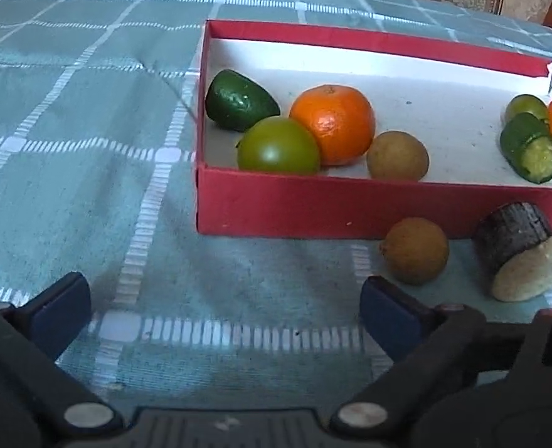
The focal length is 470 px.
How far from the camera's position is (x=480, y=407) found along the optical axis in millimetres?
63

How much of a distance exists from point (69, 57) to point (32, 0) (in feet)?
0.689

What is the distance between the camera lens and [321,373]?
14.9 cm

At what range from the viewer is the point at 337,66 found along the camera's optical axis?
1.095 ft

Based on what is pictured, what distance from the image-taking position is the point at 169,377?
0.460 ft

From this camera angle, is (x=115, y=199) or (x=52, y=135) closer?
(x=115, y=199)

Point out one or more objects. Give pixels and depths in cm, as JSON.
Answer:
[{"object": "red tray", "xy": [428, 210], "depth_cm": 18.8}, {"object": "green fruit", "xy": [278, 148], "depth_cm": 19.6}, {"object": "bark-covered sugarcane stub", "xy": [520, 259], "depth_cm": 16.4}, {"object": "brown fruit", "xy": [398, 156], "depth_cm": 21.3}]

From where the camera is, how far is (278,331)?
6.31 inches

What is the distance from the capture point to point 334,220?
0.189 meters

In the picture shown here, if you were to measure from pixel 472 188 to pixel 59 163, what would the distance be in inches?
7.59

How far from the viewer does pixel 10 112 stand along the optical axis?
24.6 centimetres

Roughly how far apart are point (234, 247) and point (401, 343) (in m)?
0.089

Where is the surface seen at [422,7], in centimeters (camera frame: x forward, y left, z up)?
(57.9, -21.1, 29.3)

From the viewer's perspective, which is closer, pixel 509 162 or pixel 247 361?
pixel 247 361

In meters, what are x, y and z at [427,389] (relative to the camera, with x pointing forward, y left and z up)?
(0.072, -0.026, -0.028)

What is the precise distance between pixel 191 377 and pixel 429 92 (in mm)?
277

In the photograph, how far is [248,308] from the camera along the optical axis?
16.6 cm
